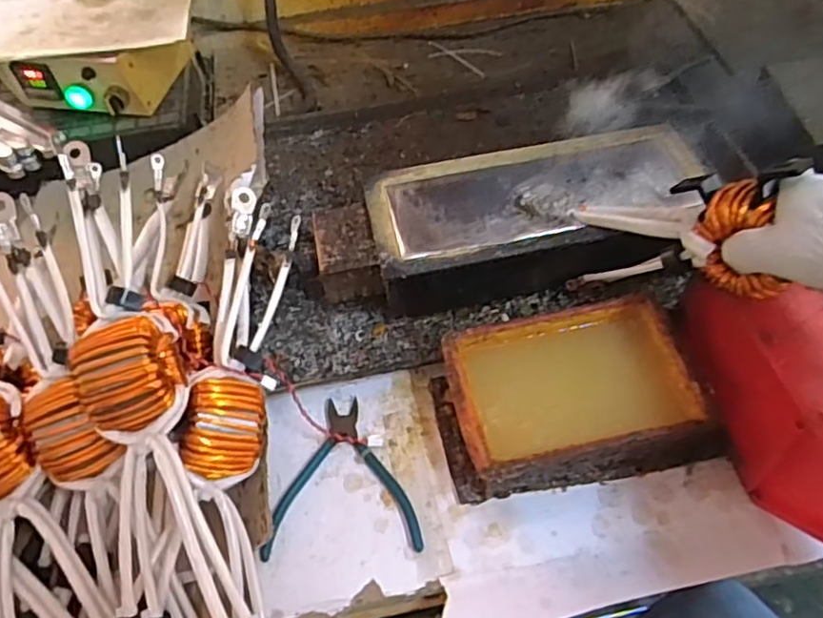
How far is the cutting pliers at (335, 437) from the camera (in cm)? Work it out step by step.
Edges: (259, 549), (423, 548)
True span across the view ≈ 14.0 cm
Span in the image = √((423 − 259)² + (549 − 548)²) = 164 px
Focal length ≈ 650 px
Depth = focal length × true span / span in the image = 650 × 14.0 / 164 = 55.5 cm
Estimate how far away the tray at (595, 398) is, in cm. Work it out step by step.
Edges: (440, 436), (700, 384)
True span across the view ≈ 23.1 cm
Span in the image = √((700 − 440)² + (436 − 384)²) = 265 px
Depth = focal length × true span / span in the image = 650 × 23.1 / 265 = 56.7 cm
